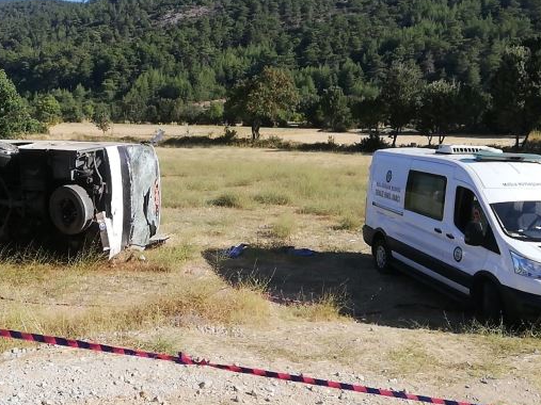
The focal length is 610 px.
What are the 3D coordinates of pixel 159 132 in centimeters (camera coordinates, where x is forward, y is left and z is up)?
(1401, 258, 162)

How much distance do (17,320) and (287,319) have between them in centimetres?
338

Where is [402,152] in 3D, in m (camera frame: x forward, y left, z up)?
(11.14, -2.33, 0.88)

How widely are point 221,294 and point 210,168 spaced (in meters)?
20.1

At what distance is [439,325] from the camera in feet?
27.8

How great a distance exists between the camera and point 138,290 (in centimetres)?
968

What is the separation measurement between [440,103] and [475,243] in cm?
3804

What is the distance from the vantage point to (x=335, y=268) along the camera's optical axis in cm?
1189

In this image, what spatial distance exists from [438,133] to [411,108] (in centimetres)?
338

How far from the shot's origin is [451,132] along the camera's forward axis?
203 ft

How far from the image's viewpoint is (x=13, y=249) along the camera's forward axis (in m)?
11.0

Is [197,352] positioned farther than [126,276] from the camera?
No

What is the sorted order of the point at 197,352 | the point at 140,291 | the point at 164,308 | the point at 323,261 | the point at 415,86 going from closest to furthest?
1. the point at 197,352
2. the point at 164,308
3. the point at 140,291
4. the point at 323,261
5. the point at 415,86

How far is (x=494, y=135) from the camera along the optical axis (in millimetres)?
62049

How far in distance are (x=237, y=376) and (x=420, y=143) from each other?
4648cm

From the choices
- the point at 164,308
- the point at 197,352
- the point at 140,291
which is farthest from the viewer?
the point at 140,291

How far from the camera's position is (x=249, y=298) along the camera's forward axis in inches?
328

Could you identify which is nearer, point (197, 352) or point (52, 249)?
point (197, 352)

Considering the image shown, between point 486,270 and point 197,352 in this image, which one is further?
point 486,270

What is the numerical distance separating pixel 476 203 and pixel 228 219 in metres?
9.05

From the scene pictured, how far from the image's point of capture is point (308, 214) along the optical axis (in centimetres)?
1777

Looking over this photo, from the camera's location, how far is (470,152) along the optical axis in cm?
1028

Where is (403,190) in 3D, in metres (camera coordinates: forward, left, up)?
(10.59, -2.23, 0.21)
